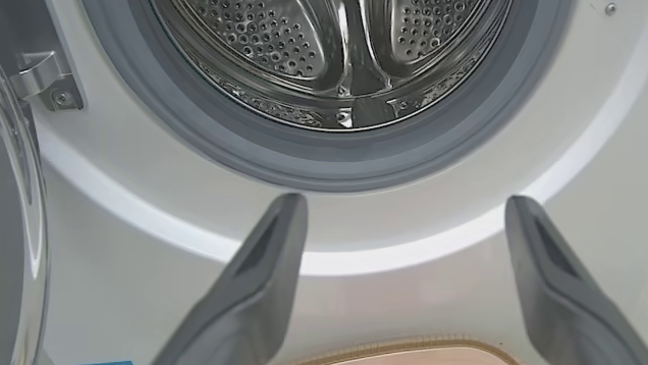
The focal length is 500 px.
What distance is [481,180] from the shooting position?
401 millimetres

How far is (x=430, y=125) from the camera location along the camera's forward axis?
0.39m

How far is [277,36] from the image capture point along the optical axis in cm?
71.1

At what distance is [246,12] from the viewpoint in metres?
0.69

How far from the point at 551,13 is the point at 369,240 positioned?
23.4 cm

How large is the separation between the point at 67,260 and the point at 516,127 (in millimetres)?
361

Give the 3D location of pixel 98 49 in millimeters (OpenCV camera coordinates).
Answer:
(-145, -87, 348)

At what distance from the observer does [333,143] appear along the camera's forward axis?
40.9 cm

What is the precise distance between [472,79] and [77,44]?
27.6 centimetres

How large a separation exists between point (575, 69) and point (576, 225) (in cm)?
14.1

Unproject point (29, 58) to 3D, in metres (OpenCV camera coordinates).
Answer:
(-0.181, -0.077, 0.337)

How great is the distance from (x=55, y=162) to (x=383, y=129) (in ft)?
0.77

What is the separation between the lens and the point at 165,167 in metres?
0.40

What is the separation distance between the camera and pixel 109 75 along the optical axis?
35.8cm

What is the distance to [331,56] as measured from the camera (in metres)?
0.72

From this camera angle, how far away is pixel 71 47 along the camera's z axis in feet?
1.14

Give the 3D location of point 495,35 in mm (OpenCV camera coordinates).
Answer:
(133, -115, 367)

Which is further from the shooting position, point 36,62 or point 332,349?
point 332,349

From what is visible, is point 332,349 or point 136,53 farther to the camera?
point 332,349

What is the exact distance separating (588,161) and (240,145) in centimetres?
27.2
